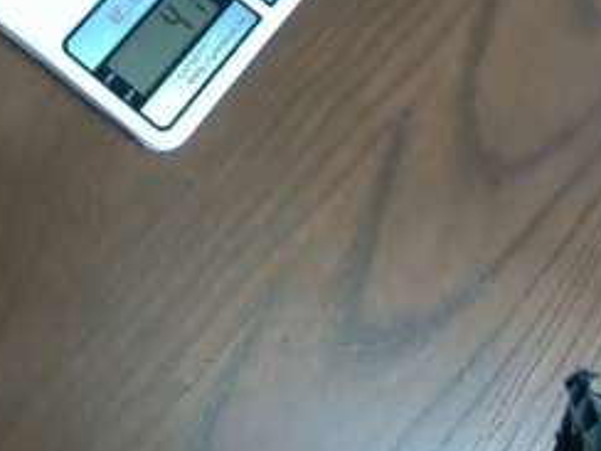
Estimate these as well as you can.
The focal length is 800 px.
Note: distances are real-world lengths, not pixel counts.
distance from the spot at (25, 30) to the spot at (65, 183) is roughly 6 centimetres
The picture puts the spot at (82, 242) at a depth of 32 centimetres.
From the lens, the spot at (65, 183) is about 32 centimetres away.
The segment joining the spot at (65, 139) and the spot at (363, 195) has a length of 13 centimetres.
